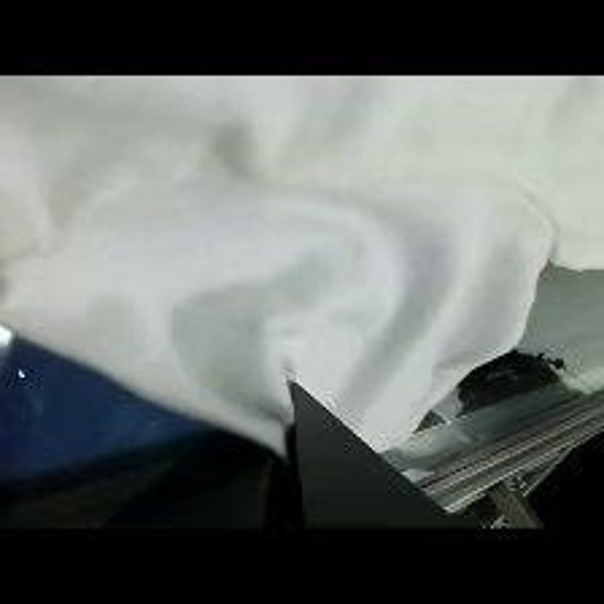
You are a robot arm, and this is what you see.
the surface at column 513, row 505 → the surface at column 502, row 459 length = 3.7 cm
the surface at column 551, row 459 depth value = 59.5 cm
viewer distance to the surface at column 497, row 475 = 49.7 cm
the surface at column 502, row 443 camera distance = 49.9 cm
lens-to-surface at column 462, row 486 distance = 47.1 cm
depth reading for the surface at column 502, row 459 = 49.9 cm
